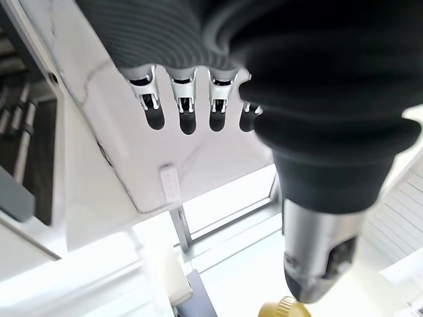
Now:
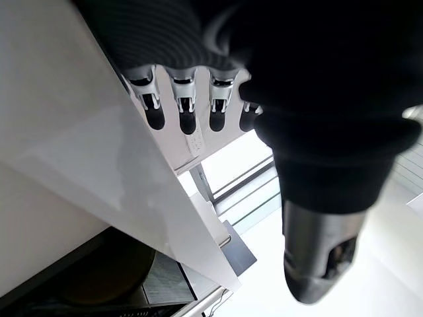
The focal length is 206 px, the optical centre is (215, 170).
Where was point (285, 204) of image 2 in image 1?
on the gripper
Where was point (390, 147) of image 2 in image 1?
on the gripper
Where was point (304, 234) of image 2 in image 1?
on the gripper
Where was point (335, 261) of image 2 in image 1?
on the gripper
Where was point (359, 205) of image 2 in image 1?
on the gripper
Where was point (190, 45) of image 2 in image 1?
on the gripper
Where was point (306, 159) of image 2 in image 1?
on the gripper
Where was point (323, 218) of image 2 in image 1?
on the gripper
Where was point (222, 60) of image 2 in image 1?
on the gripper
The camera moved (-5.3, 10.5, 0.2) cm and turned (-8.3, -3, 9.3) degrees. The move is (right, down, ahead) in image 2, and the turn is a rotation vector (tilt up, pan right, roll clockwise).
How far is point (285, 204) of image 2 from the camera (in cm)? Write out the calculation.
Same point in image 1: it moves with the camera, so can't triangulate
Estimated depth ≈ 7.1 cm
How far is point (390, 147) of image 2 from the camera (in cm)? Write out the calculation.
Same point in image 1: it moves with the camera, so can't triangulate
Estimated depth ≈ 5.1 cm
